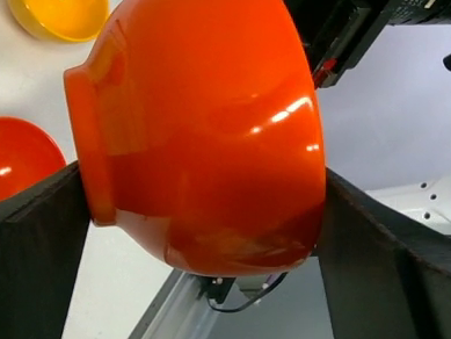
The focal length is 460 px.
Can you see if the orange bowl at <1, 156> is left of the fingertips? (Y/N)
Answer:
Y
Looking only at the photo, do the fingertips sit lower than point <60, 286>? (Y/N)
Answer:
N
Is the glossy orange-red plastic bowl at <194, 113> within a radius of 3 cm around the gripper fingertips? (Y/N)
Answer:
N
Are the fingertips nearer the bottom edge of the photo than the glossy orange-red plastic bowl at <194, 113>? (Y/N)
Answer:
Y
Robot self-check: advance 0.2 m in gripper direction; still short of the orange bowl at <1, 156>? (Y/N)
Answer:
N
